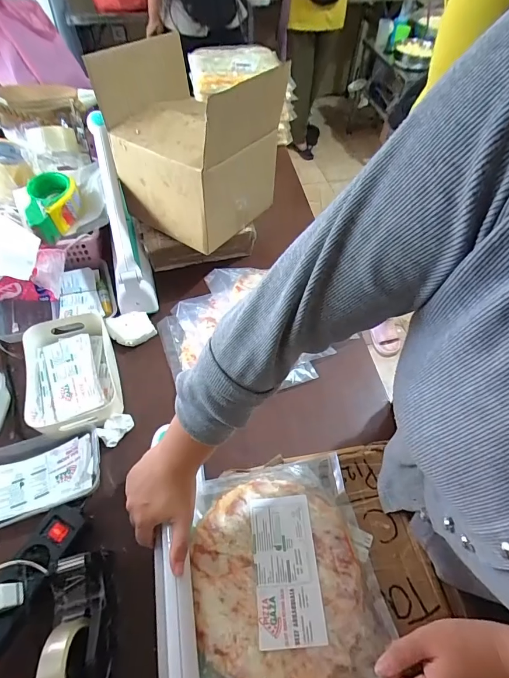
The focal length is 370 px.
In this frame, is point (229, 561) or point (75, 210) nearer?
point (229, 561)

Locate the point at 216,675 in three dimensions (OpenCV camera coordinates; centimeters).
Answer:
(-3.9, 34.5, 37.9)

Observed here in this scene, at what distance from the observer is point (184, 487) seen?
42.9cm

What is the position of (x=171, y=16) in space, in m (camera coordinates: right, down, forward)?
(-0.468, -1.819, 2.086)

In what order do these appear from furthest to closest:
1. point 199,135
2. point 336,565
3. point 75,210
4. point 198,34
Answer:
point 198,34, point 75,210, point 199,135, point 336,565

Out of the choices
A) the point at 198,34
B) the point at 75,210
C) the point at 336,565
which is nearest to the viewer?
the point at 336,565

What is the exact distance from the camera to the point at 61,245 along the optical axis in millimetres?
750

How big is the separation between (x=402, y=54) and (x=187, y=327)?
2039 millimetres

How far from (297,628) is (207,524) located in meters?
0.144

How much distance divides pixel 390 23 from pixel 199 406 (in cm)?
255.7

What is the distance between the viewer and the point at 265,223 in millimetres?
833

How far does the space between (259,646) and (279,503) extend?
0.463 ft

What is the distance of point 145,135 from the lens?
676mm

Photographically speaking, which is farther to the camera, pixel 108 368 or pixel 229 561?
pixel 108 368

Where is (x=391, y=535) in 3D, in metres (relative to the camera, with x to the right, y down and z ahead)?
(0.168, 0.241, 0.455)

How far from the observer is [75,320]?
2.261 ft

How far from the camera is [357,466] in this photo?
1.653ft

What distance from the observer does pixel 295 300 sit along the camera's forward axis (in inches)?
10.82

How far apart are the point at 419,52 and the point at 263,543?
242.9cm

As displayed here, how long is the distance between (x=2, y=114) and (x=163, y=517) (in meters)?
0.921

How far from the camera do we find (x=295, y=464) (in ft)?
1.641

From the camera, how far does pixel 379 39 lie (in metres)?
2.067
